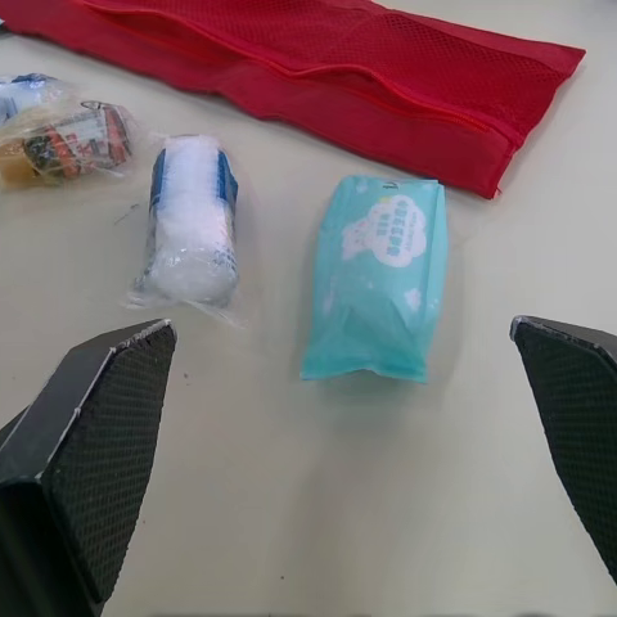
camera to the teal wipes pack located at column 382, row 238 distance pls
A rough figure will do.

approx. 7 inches

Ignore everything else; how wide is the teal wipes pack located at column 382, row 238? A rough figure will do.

approx. 2 inches

